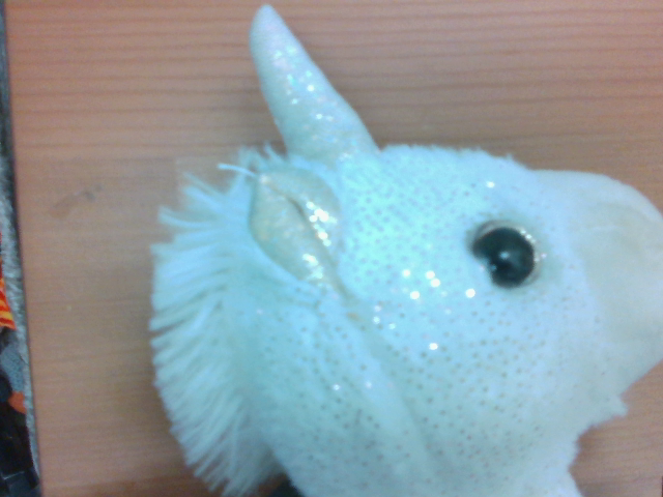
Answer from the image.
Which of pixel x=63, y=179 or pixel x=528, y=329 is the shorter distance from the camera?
Pixel x=528, y=329 is closest.

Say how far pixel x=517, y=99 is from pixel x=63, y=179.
Around 10.2 cm.

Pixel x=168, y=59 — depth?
Depth: 13.7 cm.

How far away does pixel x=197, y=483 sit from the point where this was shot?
Depth: 14.0 cm.

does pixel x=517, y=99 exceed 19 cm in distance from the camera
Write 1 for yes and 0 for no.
0

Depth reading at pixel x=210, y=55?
Pixel x=210, y=55 sits about 13.8 cm away.

